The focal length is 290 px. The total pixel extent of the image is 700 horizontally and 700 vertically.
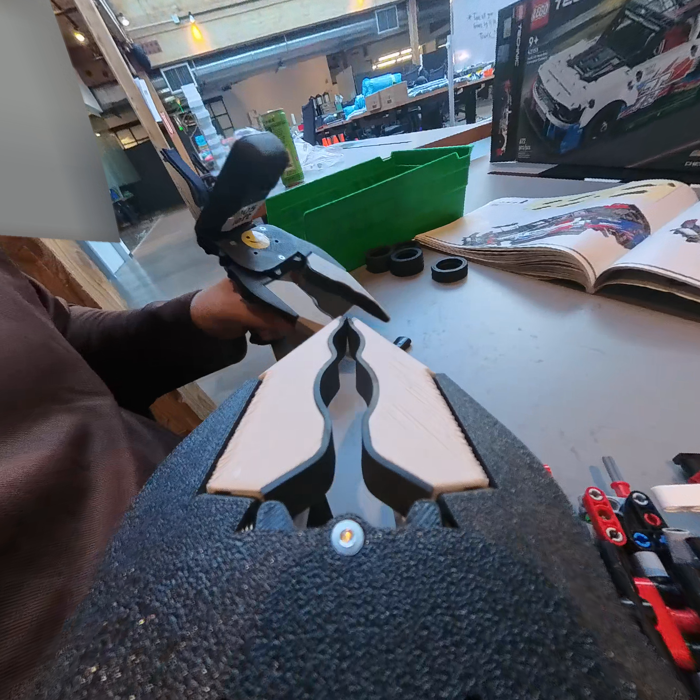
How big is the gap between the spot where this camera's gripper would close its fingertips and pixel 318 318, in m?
0.098

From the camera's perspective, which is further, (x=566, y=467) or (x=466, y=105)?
(x=466, y=105)

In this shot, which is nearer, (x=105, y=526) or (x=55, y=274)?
(x=105, y=526)

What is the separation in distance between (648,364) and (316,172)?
0.856 metres

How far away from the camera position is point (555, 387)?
211 mm

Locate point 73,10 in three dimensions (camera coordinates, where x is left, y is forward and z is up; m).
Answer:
(3.960, 4.211, 4.874)

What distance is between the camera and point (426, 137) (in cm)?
84.6

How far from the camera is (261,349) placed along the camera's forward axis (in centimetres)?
73.9

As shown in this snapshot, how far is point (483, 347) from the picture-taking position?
0.258 metres

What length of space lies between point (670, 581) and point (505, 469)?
10.7 cm

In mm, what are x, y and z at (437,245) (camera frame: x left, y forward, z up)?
(-125, 421, 150)

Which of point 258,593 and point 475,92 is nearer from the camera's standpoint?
point 258,593

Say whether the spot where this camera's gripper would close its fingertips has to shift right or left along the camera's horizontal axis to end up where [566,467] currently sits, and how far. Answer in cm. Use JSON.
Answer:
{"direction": "right", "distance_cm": 12.5}

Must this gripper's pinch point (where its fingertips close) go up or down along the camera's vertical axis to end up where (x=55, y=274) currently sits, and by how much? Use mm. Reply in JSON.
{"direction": "up", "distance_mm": 152}

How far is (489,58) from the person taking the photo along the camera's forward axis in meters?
2.517

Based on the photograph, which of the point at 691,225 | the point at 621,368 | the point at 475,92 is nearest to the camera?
the point at 621,368

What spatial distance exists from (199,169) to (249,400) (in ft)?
19.371

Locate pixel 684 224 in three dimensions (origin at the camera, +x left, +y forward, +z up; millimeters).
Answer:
(-299, 262, 112)

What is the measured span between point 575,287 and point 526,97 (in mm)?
564

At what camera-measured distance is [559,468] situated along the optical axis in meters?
0.170

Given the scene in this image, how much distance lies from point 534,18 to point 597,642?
85.7cm

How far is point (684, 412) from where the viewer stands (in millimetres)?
176

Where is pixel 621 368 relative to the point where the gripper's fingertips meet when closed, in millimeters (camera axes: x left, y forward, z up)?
(-193, 56, -27)

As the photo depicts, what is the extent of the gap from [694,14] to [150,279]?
13.138 feet

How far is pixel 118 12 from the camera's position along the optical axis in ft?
16.377

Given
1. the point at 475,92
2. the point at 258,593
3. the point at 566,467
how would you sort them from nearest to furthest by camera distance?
the point at 258,593, the point at 566,467, the point at 475,92

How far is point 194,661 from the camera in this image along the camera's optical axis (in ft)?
0.127
